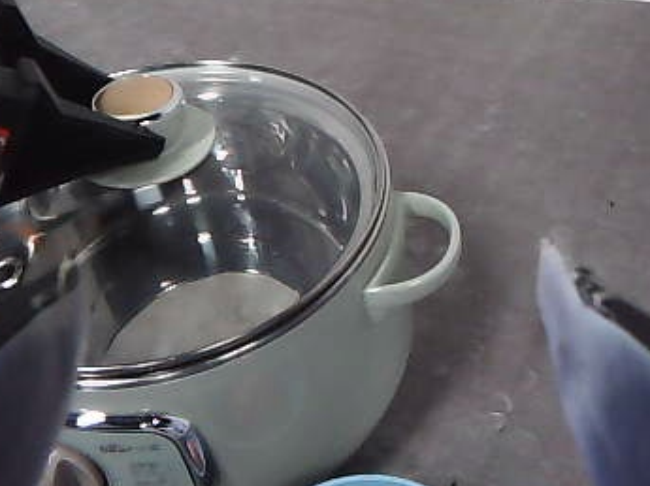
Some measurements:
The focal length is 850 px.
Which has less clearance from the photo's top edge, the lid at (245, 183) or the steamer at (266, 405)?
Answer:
the lid
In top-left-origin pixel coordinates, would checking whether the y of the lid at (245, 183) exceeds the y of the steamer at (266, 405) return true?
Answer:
no
